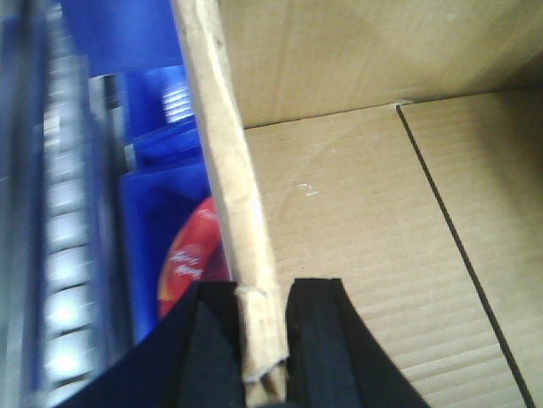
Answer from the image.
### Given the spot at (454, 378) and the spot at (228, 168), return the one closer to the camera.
In this photo, of the spot at (454, 378) and the spot at (228, 168), the one closer to the camera is the spot at (228, 168).

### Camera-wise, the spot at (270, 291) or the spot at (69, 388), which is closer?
The spot at (270, 291) and the spot at (69, 388) differ in depth, and the closer of them is the spot at (270, 291).

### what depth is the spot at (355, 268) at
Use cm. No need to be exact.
The z-distance from the camera to the spot at (355, 268) is 30 cm.

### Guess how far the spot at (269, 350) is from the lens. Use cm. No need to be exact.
The camera sees the spot at (269, 350) at a depth of 9 cm.

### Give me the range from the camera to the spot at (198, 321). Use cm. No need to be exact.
From the viewpoint of this photo, the spot at (198, 321) is 9 cm away.

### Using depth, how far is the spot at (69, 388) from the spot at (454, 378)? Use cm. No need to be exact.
As the crow flies, the spot at (69, 388) to the spot at (454, 378) is 28 cm.

